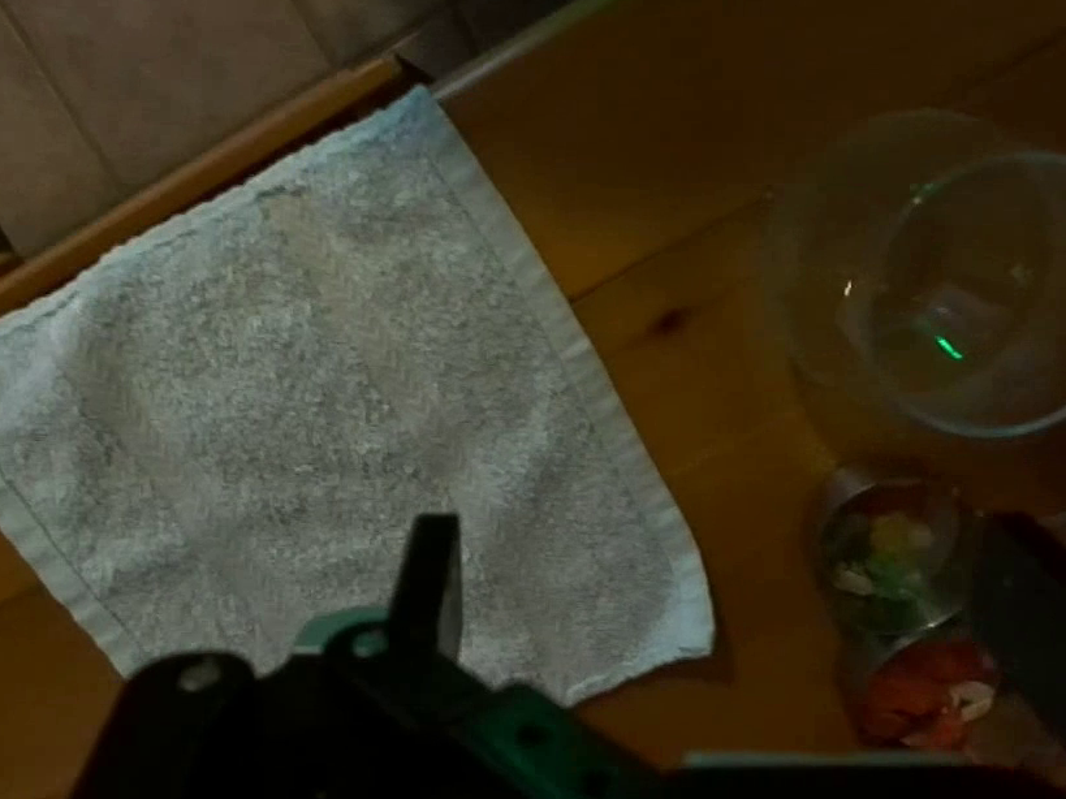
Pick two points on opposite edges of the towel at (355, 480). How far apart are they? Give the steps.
Physical size ≈ 23.4 cm
Edges: (81, 627), (595, 353)
Apparent size = √((595 - 81)² + (627 - 353)²) = 582 px
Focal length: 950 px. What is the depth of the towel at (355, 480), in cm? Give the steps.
Distance from the camera = focal length × physical size / apparent size = 950 × 23.4 / 582 = 38.2 cm
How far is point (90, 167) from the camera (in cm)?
125.2
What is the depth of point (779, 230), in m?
0.343
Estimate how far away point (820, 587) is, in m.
0.387
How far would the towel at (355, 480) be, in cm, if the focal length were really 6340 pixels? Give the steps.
Distance from the camera = focal length × physical size / apparent size = 6340 × 23.4 / 582 = 254.9 cm
